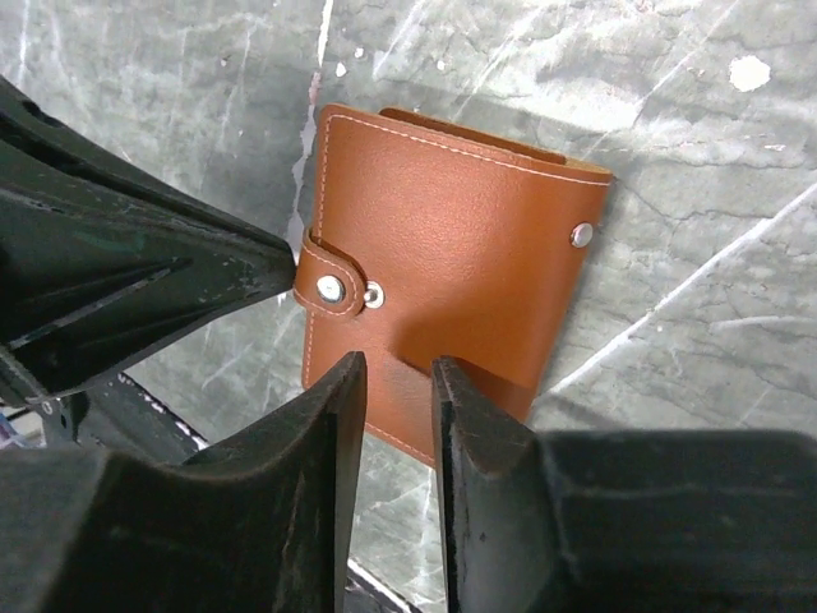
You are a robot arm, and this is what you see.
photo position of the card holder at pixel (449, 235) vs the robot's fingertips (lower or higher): higher
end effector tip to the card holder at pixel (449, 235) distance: 0.04 meters
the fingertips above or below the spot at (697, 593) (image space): above
